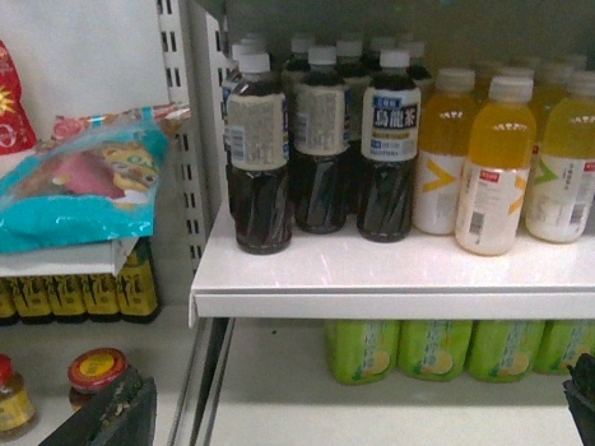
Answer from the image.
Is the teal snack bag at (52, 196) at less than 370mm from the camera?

no

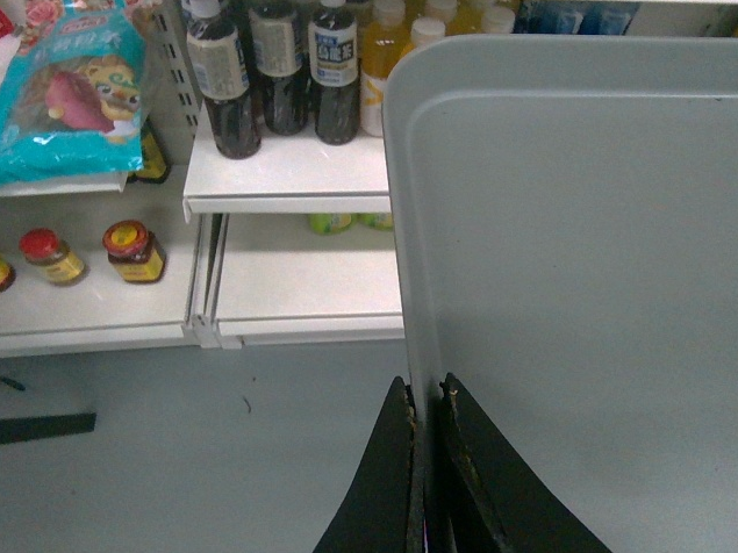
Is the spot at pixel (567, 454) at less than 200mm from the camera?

yes

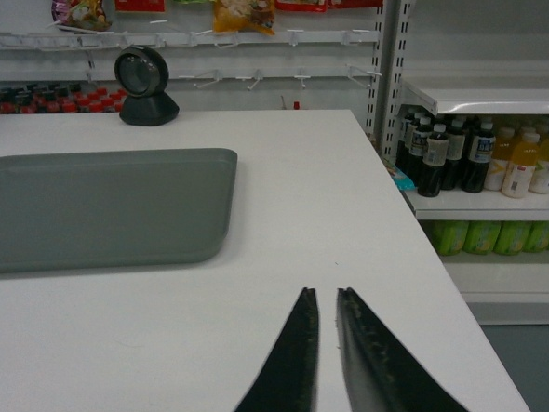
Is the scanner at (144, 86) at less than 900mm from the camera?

yes

